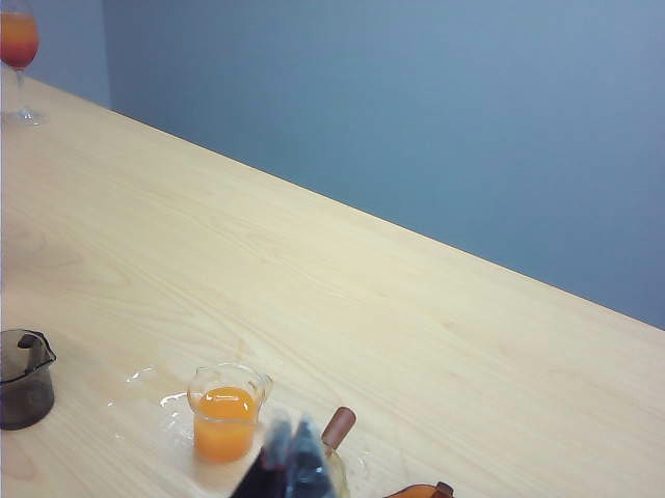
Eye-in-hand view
Compared to 5.8 in, is the orange cup wider?
Answer:
No
Depth of the orange cup from the viewer in inches? Round it. Leave out the unit.
Answer:
15
